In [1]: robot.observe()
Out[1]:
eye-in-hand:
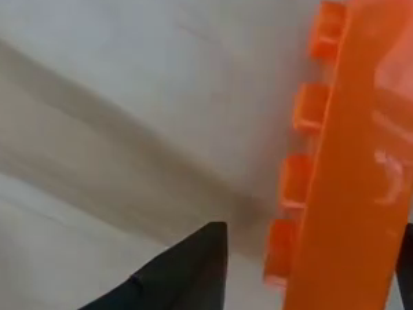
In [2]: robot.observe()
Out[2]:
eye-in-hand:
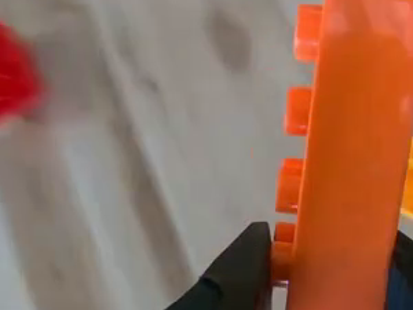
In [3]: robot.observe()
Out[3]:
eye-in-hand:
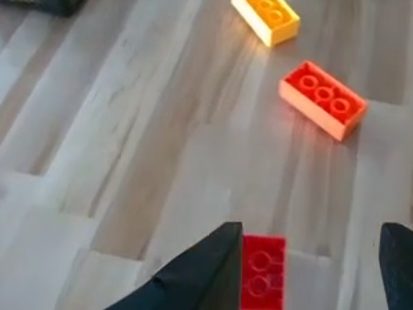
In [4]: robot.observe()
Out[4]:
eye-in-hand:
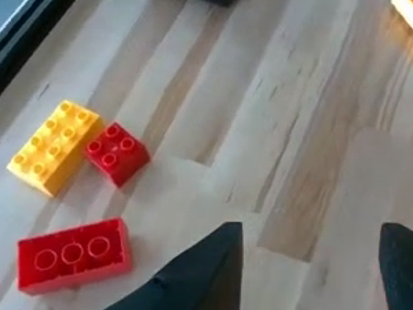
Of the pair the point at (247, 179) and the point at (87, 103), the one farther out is the point at (87, 103).
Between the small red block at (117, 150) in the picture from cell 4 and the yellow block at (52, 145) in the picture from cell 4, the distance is 1.8 in.
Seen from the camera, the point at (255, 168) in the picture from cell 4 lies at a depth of 13.0 in.
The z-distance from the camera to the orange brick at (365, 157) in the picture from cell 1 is 3.2 in.
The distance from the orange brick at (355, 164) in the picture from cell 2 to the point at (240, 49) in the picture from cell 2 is 6.7 in.
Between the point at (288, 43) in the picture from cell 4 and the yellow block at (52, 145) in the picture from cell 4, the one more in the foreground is the yellow block at (52, 145) in the picture from cell 4.
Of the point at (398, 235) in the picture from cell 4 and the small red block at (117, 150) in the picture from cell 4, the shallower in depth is the point at (398, 235) in the picture from cell 4.
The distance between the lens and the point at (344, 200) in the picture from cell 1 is 3.3 in.
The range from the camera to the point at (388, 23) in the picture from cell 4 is 15.1 in.
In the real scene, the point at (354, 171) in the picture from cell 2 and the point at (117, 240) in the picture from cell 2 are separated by 7.3 in, point to point.
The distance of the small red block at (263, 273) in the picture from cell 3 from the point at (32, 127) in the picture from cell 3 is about 8.6 in.
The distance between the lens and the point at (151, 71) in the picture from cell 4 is 15.3 in.
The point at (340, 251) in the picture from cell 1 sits 3.3 in from the camera.
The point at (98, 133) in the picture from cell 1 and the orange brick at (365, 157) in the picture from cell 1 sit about 2.8 in from each other.
